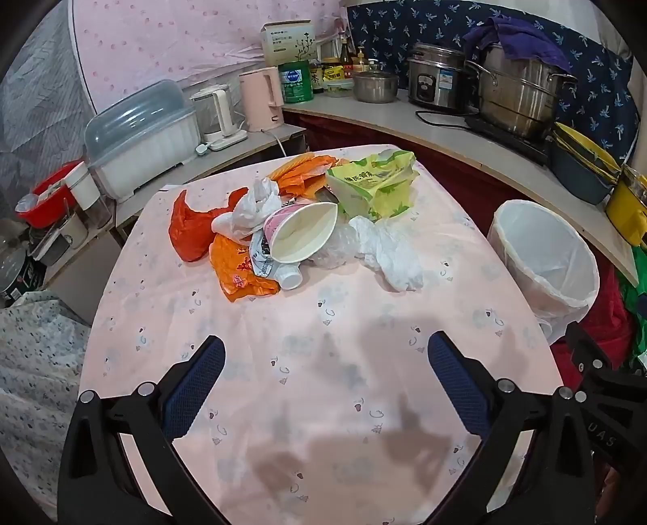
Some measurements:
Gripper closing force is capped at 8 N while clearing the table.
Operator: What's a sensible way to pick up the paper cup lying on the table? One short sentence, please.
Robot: Grip it lightly by the side so it doesn't get squashed any further.
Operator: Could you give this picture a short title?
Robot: Table Litter Awaiting Cleanup
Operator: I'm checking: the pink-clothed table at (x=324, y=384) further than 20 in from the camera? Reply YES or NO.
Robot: NO
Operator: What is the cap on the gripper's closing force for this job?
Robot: 8 N
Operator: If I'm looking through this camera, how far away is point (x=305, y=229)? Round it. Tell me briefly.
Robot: The camera sees point (x=305, y=229) at a depth of 10 in.
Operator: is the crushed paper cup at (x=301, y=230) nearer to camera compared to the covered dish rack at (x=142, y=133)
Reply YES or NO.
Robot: YES
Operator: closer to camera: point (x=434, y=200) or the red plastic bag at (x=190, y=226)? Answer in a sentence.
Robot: Of point (x=434, y=200) and the red plastic bag at (x=190, y=226), the one in front from the camera's view is the red plastic bag at (x=190, y=226).
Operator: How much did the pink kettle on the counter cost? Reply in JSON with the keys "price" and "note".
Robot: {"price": null, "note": "The photo doesn't show what the kettle cost."}
